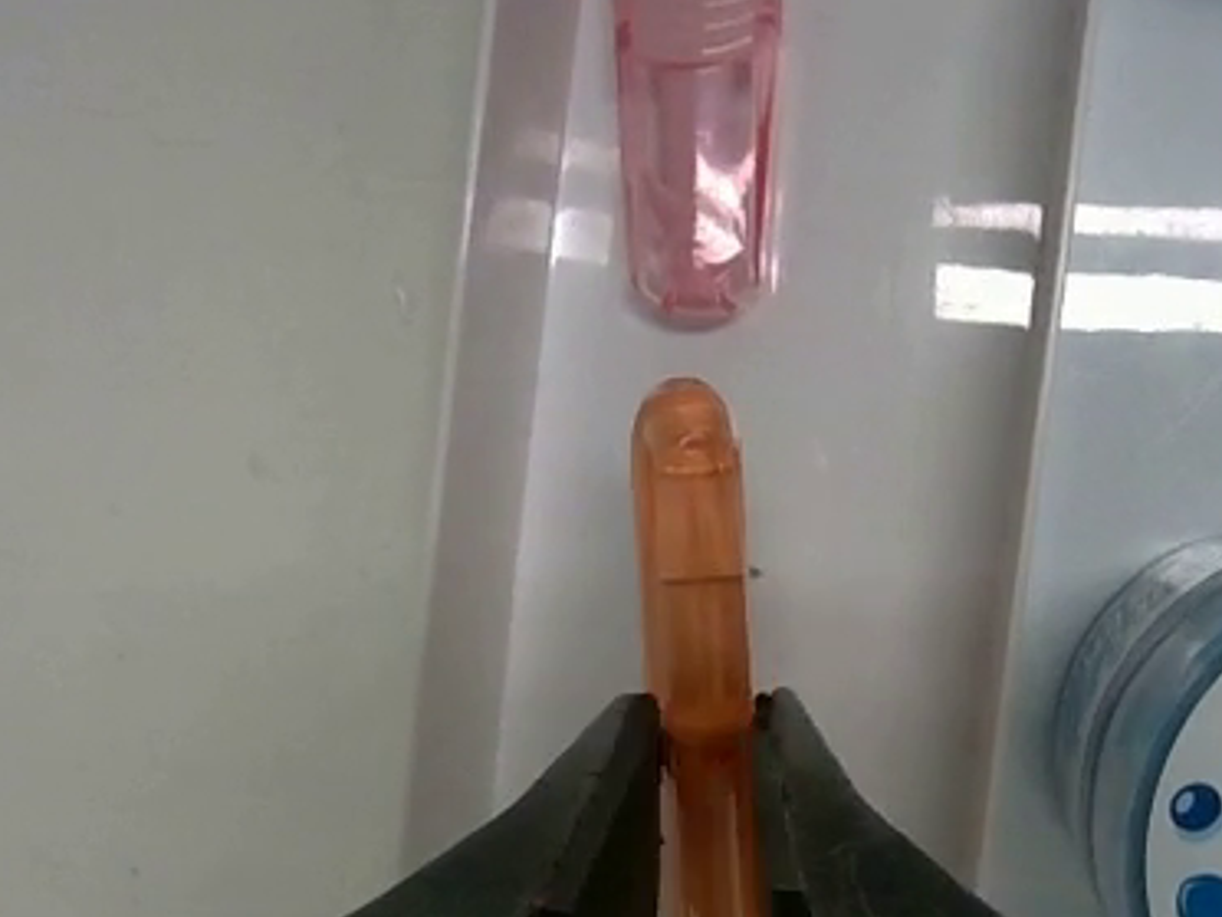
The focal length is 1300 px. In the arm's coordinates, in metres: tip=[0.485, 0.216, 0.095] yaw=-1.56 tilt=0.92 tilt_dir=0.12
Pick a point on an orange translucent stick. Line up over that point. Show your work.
Orange translucent stick: at (694, 543)
Where the gripper would land: (715, 715)
Error right in the image ≈ -0.003 m
Error up in the image ≈ 0.020 m
Image right, in the arm's axes = (cos(yaw), sin(yaw)) = (cos(-1.56), sin(-1.56)) = (0.011, -1.000)
Image up, in the arm's axes = (-sin(yaw), cos(yaw)) = (1.000, 0.011)
Move = error right × image right + error up × image up = -0.003 × (0.011, -1.000) + 0.020 × (1.000, 0.011) = (0.020, 0.003) m
Goal = tip + move = (0.485, 0.216) + (0.020, 0.003) = (0.505, 0.219) m
Distance to move = √(0.020² + 0.003²) = 0.02022 m
Lined up already (within 0.02 m)? 0.02022 ≥ 0.02, so no
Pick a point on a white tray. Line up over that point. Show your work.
White tray: at (1059, 248)
Where the gripper would land: (715, 715)
Error right in the image ≈ 0.046 m
Error up in the image ≈ 0.066 m
Image right, in the arm's axes = (cos(yaw), sin(yaw)) = (cos(-1.56), sin(-1.56)) = (0.011, -1.000)
Image up, in the arm's axes = (-sin(yaw), cos(yaw)) = (1.000, 0.011)
Move = error right × image right + error up × image up = 0.046 × (0.011, -1.000) + 0.066 × (1.000, 0.011) = (0.067, -0.045) m
Goal = tip + move = (0.485, 0.216) + (0.067, -0.045) = (0.552, 0.171) m
Distance to move = √(0.067² + (-0.045)²) = 0.081 m
Lined up already (within 0.02 m)? 0.081 ≥ 0.02, so no
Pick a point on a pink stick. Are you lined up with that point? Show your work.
Pink stick: at (698, 34)
Where the gripper would land: (715, 715)
Error right in the image ≈ -0.008 m
Error up in the image ≈ 0.099 m
Image right, in the arm's axes = (cos(yaw), sin(yaw)) = (cos(-1.56), sin(-1.56)) = (0.011, -1.000)
Image up, in the arm's axes = (-sin(yaw), cos(yaw)) = (1.000, 0.011)
Move = error right × image right + error up × image up = -0.008 × (0.011, -1.000) + 0.099 × (1.000, 0.011) = (0.099, 0.009) m
Goal = tip + move = (0.485, 0.216) + (0.099, 0.009) = (0.584, 0.225) m
Distance to move = √(0.099² + 0.009²) = 0.099 m
Lined up (within 0.02 m)? 0.099 ≥ 0.02, so no
